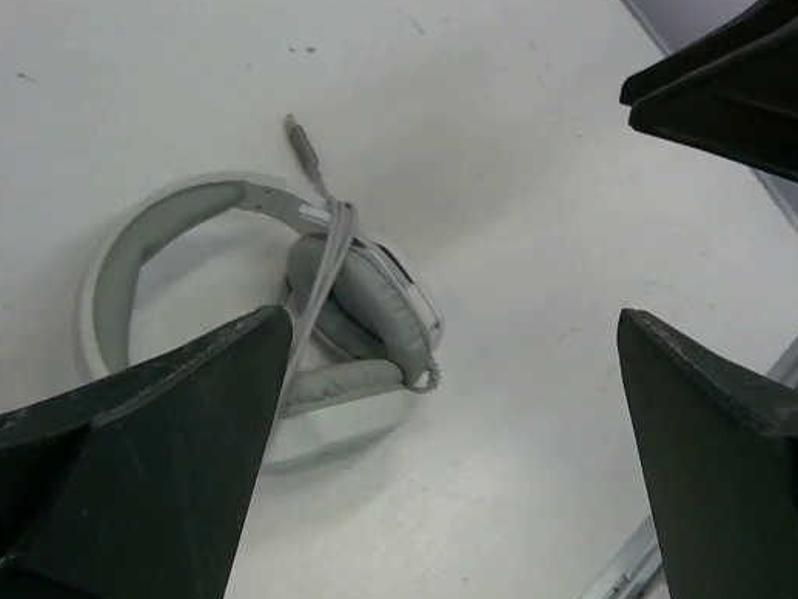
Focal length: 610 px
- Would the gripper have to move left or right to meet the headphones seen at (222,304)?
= left
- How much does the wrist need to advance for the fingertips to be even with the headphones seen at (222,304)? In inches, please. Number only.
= 6.0
